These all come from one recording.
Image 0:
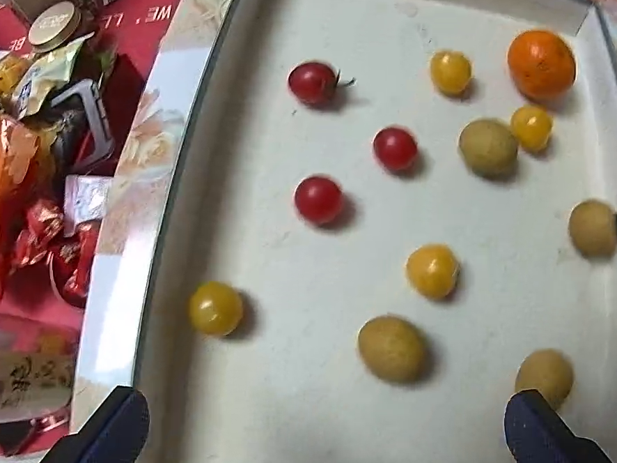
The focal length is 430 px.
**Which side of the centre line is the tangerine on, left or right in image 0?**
right

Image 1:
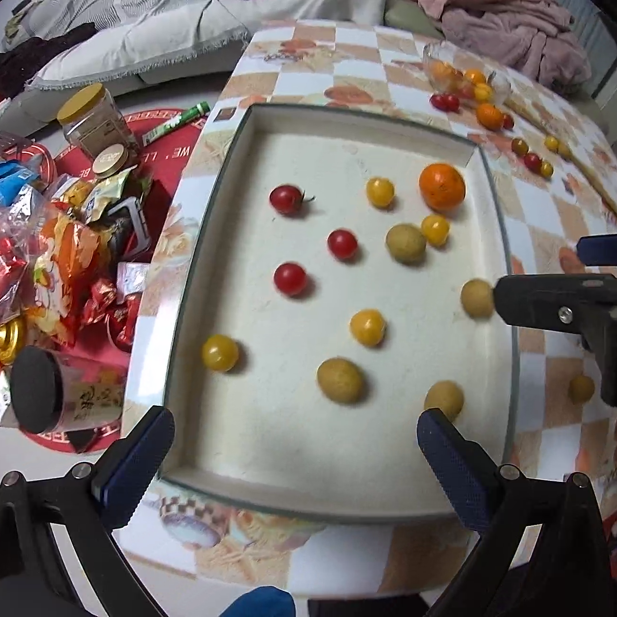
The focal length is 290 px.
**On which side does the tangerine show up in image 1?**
right

